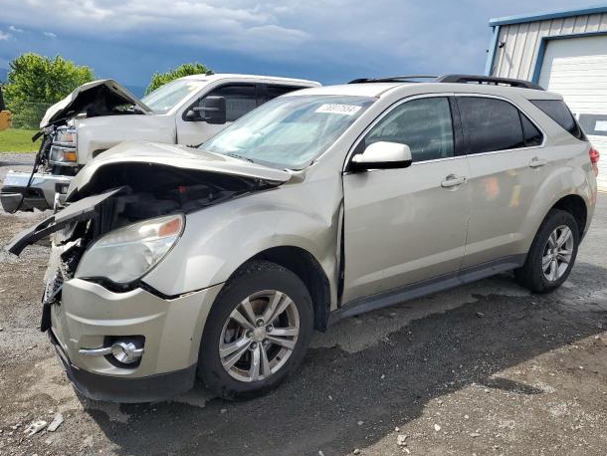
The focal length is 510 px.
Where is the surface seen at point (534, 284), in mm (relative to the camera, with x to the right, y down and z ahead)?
(2076, 505, 4611)

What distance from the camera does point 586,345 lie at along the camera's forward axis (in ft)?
12.5

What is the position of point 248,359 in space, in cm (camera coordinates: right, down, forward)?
(-31, 75, 290)

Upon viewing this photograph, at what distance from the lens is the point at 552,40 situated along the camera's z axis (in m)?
13.5

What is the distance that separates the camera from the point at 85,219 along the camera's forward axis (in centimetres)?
256

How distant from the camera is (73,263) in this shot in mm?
2740

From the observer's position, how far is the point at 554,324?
414 centimetres

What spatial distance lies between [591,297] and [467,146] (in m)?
2.17

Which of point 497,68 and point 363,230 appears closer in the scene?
point 363,230

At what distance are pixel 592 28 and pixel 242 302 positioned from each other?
13003 millimetres

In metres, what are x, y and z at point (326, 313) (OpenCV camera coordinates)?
(0.14, 0.52, 3.16)

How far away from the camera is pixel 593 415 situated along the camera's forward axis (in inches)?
115

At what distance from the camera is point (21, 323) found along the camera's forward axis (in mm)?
3787

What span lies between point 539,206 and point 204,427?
10.5 feet

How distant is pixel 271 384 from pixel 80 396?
1092 millimetres

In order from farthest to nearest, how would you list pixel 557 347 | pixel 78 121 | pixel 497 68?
pixel 497 68, pixel 78 121, pixel 557 347

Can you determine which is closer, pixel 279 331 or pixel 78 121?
pixel 279 331

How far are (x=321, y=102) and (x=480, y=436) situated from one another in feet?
7.85

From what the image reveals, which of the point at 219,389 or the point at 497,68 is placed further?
the point at 497,68

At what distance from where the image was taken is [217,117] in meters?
6.32

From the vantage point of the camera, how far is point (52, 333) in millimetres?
2856

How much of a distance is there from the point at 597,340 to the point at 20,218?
21.7ft

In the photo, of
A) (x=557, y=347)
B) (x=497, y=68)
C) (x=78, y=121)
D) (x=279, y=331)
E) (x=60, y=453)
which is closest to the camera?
(x=60, y=453)
